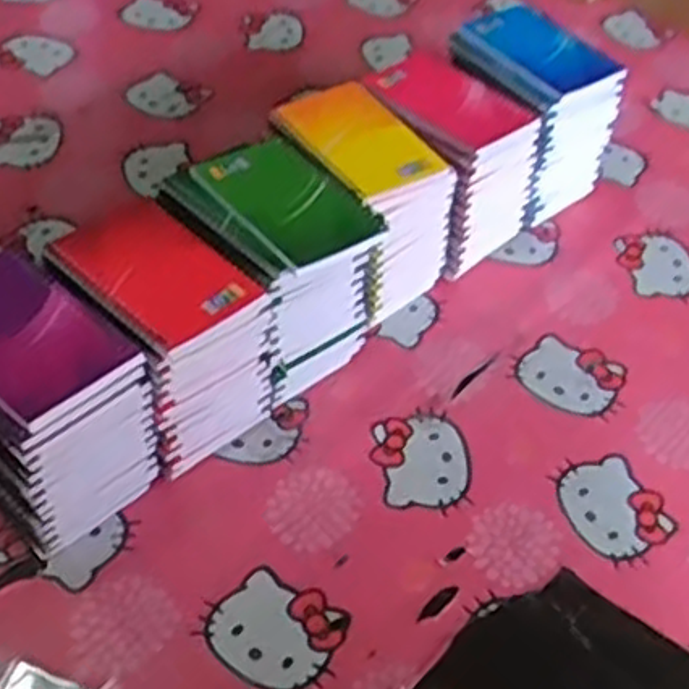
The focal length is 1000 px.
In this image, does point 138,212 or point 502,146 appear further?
point 502,146

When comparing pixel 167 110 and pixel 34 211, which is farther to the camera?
pixel 167 110

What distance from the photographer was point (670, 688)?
0.624 metres

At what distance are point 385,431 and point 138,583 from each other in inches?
8.42

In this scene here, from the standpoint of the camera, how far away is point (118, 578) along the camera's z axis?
0.648 metres

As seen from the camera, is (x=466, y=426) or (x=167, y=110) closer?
(x=466, y=426)

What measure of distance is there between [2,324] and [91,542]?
0.157 m

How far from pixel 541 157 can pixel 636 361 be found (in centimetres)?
19.5

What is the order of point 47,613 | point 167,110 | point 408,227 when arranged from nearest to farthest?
point 47,613, point 408,227, point 167,110

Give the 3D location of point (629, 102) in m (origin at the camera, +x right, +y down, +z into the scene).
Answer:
(0.303, -0.256, 1.054)

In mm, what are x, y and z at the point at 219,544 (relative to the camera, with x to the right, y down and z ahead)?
(-85, 135, 672)

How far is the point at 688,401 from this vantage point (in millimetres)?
796

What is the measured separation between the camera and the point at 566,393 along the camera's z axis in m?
0.791

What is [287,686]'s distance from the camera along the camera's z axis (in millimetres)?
605

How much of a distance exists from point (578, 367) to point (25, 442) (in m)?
0.445

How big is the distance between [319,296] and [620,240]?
0.350 m

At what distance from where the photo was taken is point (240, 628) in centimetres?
63.1

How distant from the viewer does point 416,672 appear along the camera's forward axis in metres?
0.612

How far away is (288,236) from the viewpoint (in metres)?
0.674

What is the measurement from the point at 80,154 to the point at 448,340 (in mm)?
413

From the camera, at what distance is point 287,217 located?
693 millimetres

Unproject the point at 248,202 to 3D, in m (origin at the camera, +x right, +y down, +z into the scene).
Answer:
(-0.067, -0.098, 0.695)

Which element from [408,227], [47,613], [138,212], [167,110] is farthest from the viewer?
[167,110]
